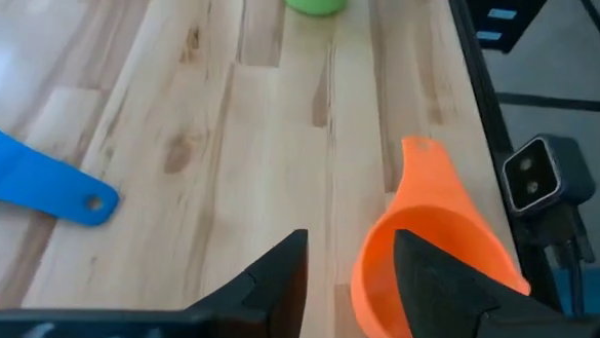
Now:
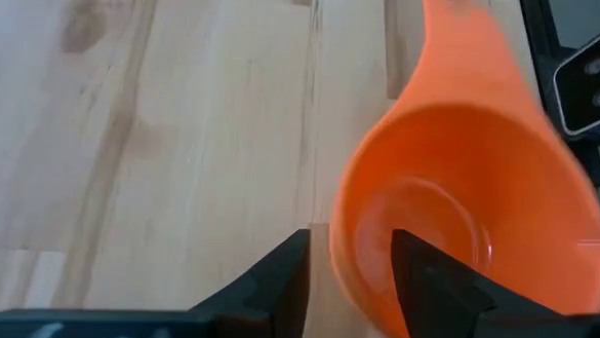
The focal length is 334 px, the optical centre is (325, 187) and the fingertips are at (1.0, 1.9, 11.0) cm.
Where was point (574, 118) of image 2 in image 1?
[518, 199]
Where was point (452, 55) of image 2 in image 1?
[422, 176]
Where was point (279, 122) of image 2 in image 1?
[310, 212]
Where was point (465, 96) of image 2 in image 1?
[430, 203]
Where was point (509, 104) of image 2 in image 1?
[457, 206]
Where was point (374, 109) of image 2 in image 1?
[377, 200]
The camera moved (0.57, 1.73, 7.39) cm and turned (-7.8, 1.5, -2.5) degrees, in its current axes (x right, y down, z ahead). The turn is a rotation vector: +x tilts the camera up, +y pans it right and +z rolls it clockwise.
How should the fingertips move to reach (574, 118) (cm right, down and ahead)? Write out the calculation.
Same point in image 1: (518, 199)
Lens distortion: small
With the camera's turn undone = (518, 199) rotated by (7.8, -1.5, 2.5) degrees = (507, 162)
Parallax in x = 507 - 574 = -67 px
Pixels from centre = 507 - 325 = 182 px
Depth = (focal length * move right - pixels from centre * move ahead) / parallax = (334 * 0.57 - 182 * 7.39) / (-67) = (190.38 - 1344.98) / (-67) = -1154.6 / (-67) = 17.2 cm
Right of the camera ≈ 13.1 cm
Down from the camera ≈ -3.6 cm
From the fingertips = (right, down, depth) - fingertips = (13.1, -3.6, 17.2) - (1.0, 1.9, 11.0) = (12.1, -5.5, 6.2) cm
If I closed now, would that point be between the fingertips? no
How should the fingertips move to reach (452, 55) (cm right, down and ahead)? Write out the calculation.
Same point in image 1: (422, 176)
Lens distortion: small
With the camera's turn undone = (422, 176) rotated by (7.8, -1.5, 2.5) degrees = (415, 134)
Parallax in y = 134 - 55 = 79 px
Pixels from centre = 134 - 187 = -53 px
Depth = (focal length * move down - pixels from centre * move ahead) / parallax = (334 * 1.73 - (-53) * 7.39) / 79 = (577.82 - (-391.67)) / 79 = 969.49 / 79 = 12.3 cm
Right of the camera = (x - centre x) * depth / focal length = (452 - 325) * 12.3 / 334 = 4.7 cm
Down from the camera = (y - centre y) * depth / focal length = (55 - 187) * 12.3 / 334 = -4.9 cm
From the fingertips = (right, down, depth) - fingertips = (4.7, -4.9, 12.3) - (1.0, 1.9, 11.0) = (3.7, -6.8, 1.3) cm
If I closed now, would that point be between the fingertips? no
